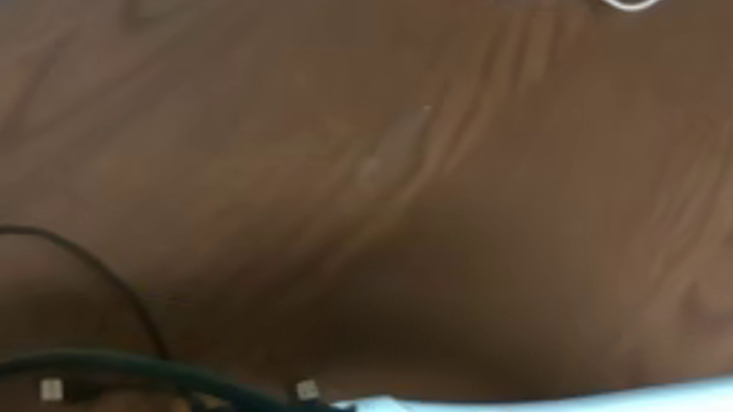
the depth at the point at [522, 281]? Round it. Its depth is about 64 cm.
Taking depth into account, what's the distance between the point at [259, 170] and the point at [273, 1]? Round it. The distance is about 16 cm.
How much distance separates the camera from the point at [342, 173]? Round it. The camera is 67 cm from the point at [342, 173].
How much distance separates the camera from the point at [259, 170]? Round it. Roughly 66 cm from the viewpoint.
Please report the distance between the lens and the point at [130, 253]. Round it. The depth is 61 cm.
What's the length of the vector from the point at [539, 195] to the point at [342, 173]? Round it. Best guess: 14 cm.
